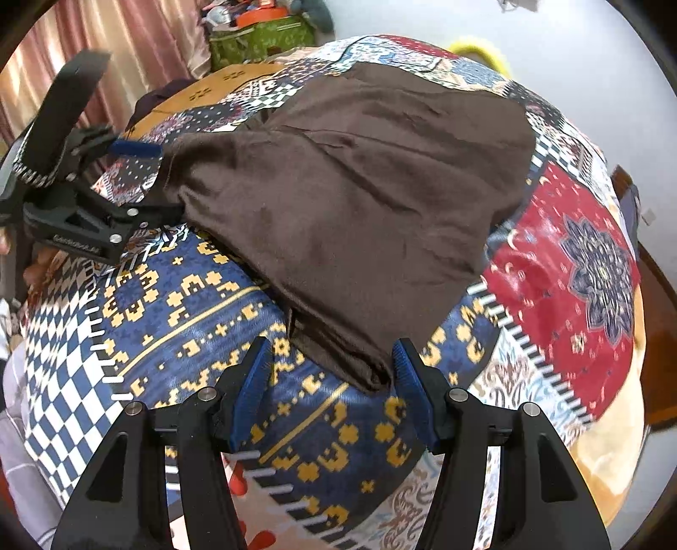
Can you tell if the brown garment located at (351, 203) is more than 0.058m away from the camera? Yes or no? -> yes
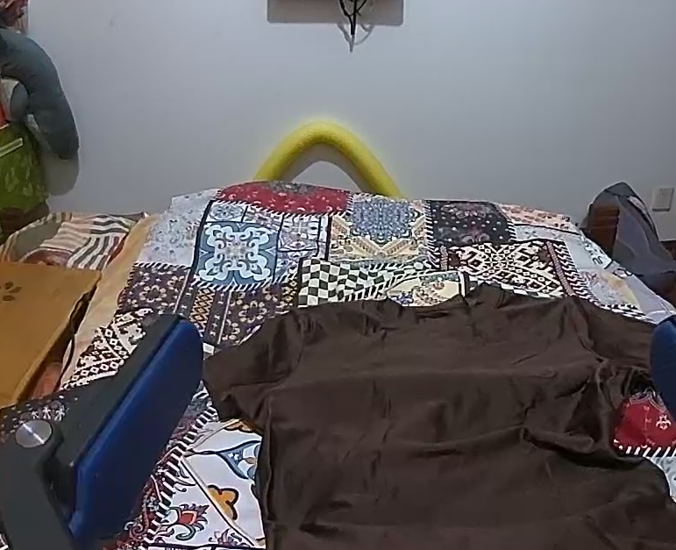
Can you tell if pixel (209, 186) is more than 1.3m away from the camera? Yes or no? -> yes
